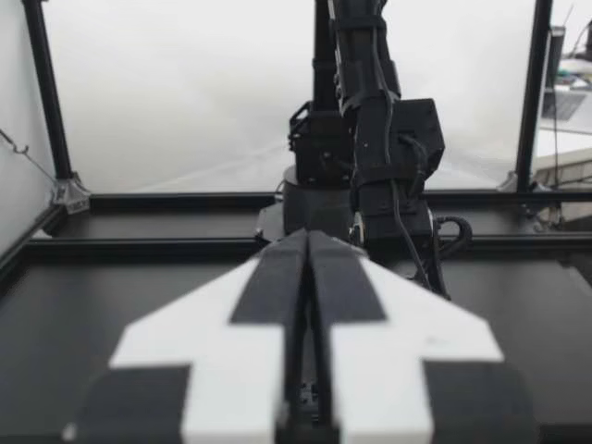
### how far away is the spot at (x=134, y=31) from the camera in this shot
[inches] Just the number.
35.1

### How much more distant than the spot at (x=527, y=112) is the spot at (x=552, y=153)? [inches] Just the number.
6.3

### How far does the camera sit from the spot at (x=411, y=18)? [inches] Just the number.
34.4

